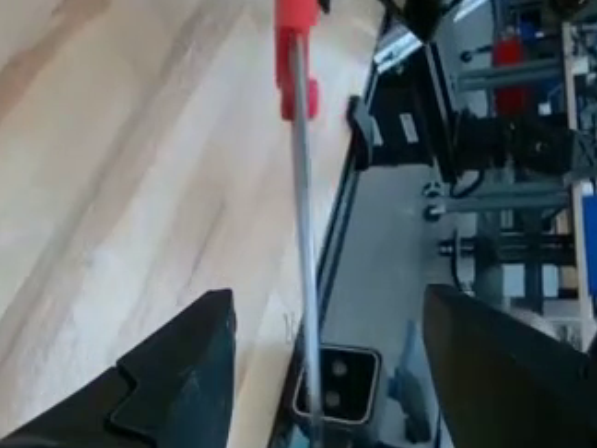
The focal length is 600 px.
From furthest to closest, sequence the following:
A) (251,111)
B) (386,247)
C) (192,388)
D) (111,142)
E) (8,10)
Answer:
(386,247) > (251,111) > (111,142) > (8,10) > (192,388)

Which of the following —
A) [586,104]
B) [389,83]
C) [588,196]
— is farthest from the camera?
[586,104]

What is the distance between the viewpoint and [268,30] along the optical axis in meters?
0.344

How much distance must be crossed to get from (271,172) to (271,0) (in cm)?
10.3

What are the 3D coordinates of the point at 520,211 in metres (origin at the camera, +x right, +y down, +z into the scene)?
(1.512, -0.093, 4.156)

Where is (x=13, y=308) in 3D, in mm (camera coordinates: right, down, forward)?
(-87, 26, 179)

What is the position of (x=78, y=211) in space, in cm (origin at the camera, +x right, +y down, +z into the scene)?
(-7.7, -0.5, 20.4)

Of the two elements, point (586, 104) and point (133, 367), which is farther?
point (586, 104)

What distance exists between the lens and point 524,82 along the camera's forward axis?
447.2cm

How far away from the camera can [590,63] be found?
455.0cm

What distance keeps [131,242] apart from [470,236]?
4.183m

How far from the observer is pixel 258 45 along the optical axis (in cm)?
33.1

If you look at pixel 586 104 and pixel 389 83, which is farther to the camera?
pixel 586 104

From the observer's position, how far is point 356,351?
341mm

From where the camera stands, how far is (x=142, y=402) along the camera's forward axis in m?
0.065

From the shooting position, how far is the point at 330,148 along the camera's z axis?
42.7 centimetres

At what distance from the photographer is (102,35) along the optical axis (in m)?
0.217

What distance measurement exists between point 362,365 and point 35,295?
7.78 inches

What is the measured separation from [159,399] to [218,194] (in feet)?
0.738

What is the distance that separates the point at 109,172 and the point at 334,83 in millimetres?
251

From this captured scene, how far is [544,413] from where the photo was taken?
69mm

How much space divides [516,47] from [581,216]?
1.903 meters
